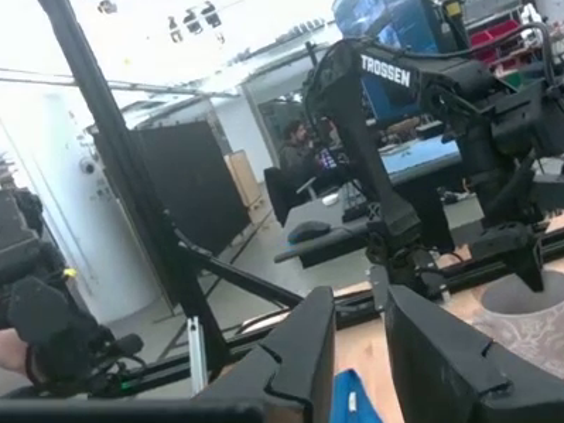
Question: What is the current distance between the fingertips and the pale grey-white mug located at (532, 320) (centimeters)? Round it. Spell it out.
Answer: Forty-two centimetres.

